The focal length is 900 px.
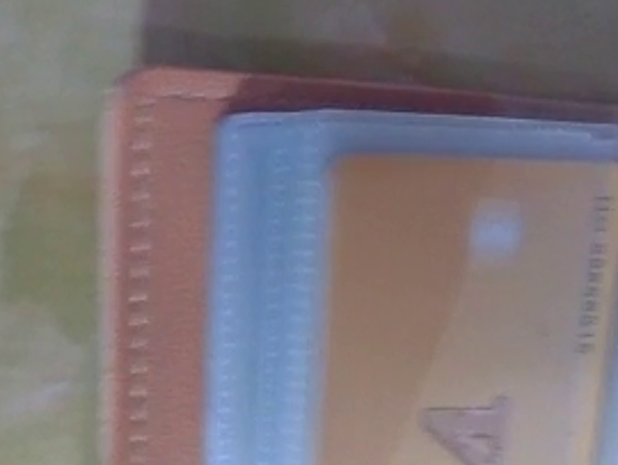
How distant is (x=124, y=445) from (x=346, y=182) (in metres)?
0.044

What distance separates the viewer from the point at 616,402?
14.4 centimetres

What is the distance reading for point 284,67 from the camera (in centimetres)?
12.0

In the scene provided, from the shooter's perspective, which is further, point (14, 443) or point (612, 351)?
point (612, 351)

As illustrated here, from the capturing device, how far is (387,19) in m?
0.127

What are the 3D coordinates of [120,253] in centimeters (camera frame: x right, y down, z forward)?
(-2.3, 0.3, 11.0)

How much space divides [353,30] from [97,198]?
0.041 meters

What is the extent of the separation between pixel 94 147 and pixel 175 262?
0.053 ft

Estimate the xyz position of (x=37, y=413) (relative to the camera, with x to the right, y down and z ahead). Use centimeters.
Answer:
(-3.3, 2.2, 10.9)

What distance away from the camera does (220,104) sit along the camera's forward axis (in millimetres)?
110

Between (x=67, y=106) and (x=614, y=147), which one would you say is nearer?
(x=67, y=106)

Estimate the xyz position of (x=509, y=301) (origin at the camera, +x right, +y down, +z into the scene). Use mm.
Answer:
(29, 10, 128)

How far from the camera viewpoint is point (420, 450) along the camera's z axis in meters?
0.124

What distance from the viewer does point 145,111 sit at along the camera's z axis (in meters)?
0.108

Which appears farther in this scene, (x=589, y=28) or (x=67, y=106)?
(x=589, y=28)

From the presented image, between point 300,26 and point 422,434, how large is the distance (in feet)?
0.188

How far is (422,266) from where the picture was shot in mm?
119

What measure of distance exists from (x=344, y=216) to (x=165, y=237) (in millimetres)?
22

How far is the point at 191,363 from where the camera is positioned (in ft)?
0.365

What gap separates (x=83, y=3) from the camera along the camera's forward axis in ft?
0.347
